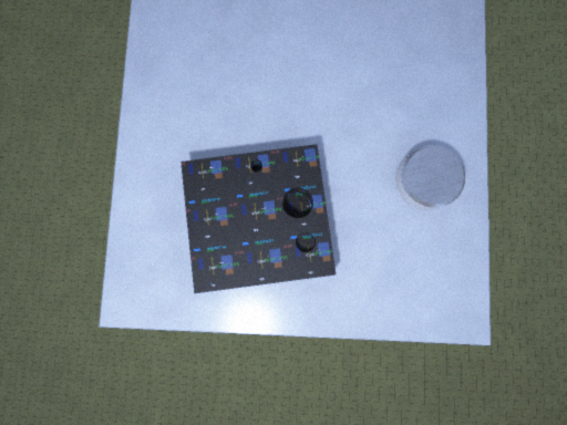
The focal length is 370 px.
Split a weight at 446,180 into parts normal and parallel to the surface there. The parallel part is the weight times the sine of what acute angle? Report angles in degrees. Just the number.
0
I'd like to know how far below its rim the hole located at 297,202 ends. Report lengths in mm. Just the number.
38
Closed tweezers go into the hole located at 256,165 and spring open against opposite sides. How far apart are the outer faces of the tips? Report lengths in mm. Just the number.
16
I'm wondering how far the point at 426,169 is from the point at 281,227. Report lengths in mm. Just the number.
207
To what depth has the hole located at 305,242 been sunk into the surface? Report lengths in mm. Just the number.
17
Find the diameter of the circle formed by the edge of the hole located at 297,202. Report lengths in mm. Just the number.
40
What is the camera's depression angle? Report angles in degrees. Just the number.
84
